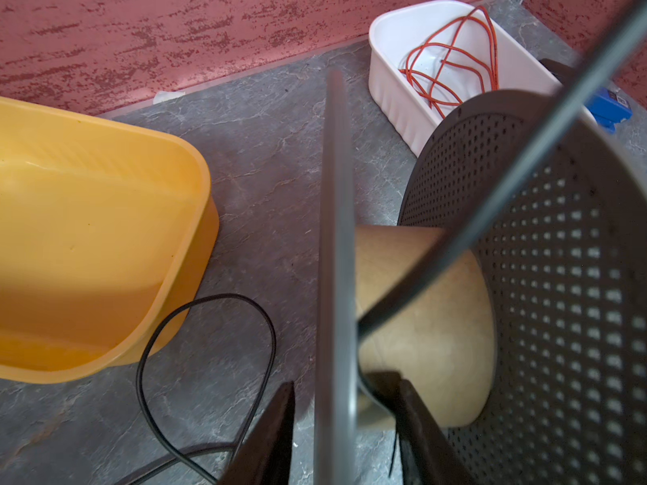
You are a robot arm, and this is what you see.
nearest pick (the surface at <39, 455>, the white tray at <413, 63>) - the surface at <39, 455>
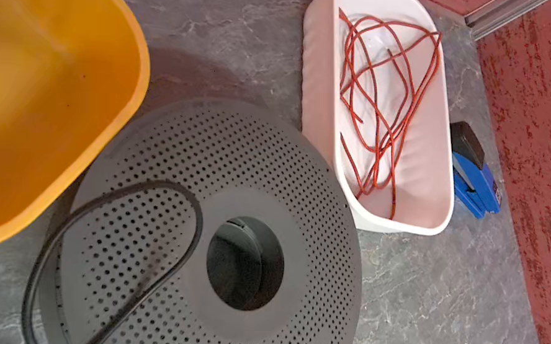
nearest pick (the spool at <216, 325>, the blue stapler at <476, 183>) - the spool
